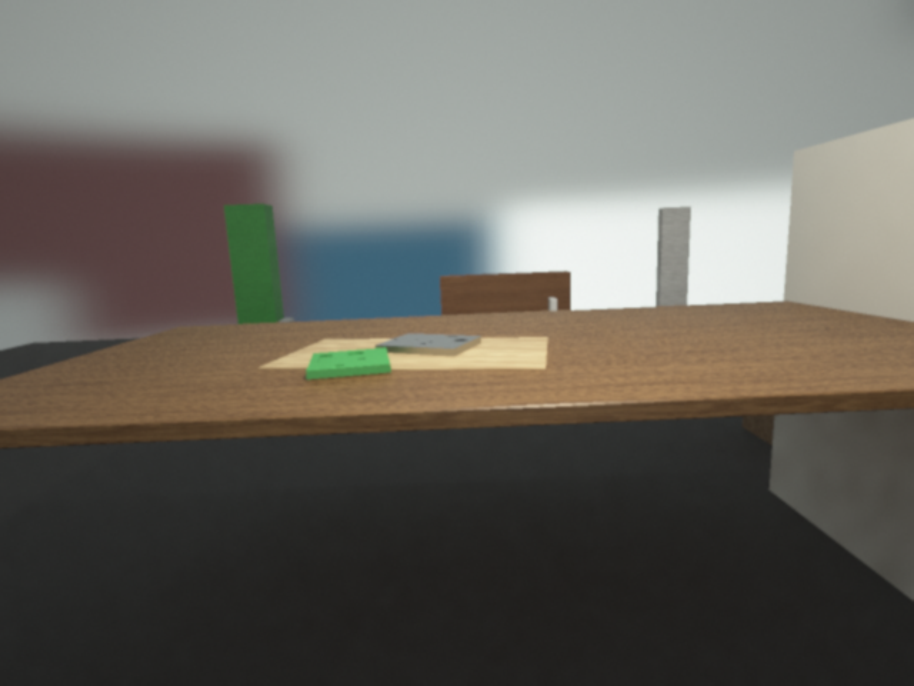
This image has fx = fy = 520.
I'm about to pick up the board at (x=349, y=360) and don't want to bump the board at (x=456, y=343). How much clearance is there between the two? 17 mm
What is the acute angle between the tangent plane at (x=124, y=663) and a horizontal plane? 0°
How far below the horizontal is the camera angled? 11°
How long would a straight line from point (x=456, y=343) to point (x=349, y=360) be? 221 mm
